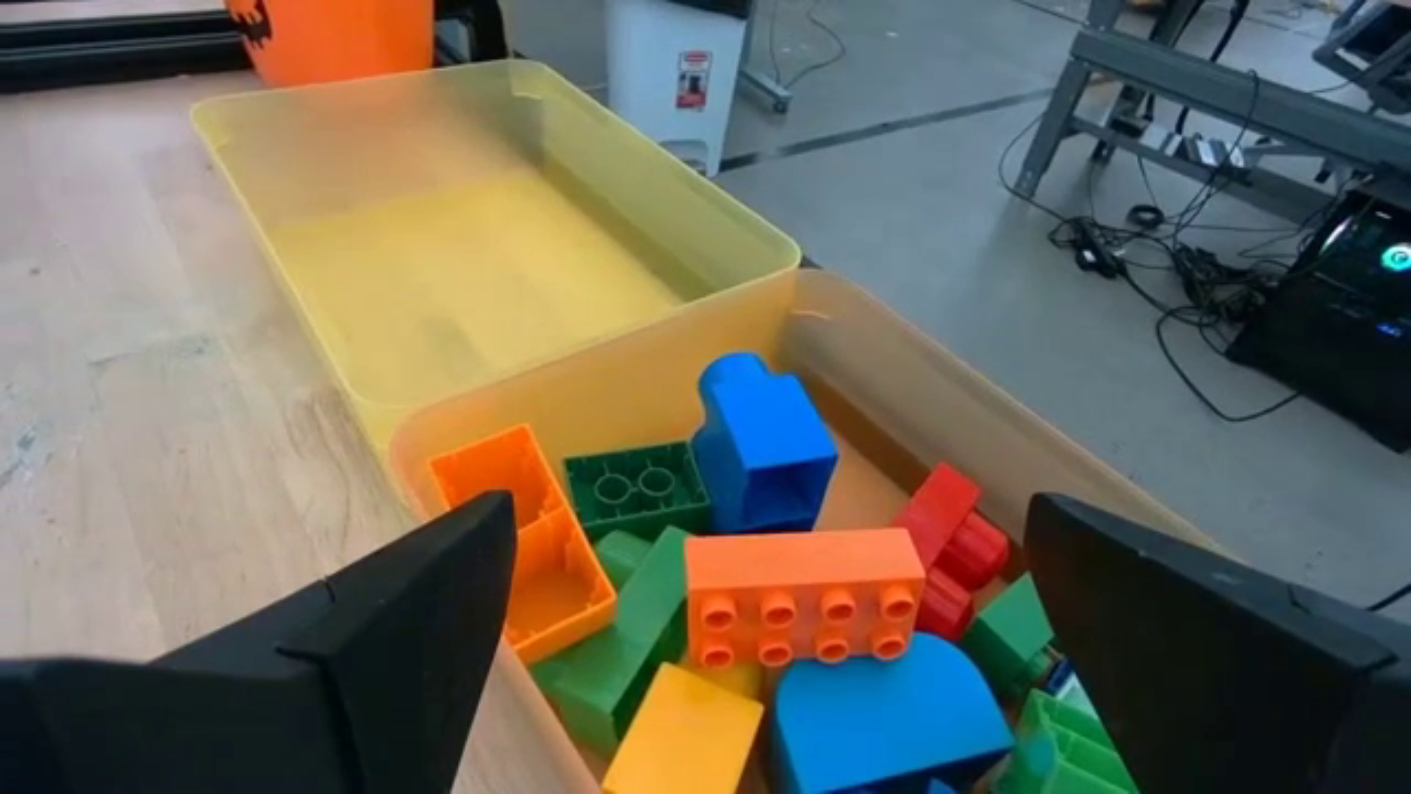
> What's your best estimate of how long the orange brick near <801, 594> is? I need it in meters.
About 0.062 m.
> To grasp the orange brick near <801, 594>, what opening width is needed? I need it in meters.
About 0.033 m.
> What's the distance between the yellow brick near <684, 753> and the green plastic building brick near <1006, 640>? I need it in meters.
About 0.108 m.
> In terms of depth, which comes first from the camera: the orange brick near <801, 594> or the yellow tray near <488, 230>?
The orange brick.
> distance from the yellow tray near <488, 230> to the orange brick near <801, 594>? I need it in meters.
About 0.302 m.
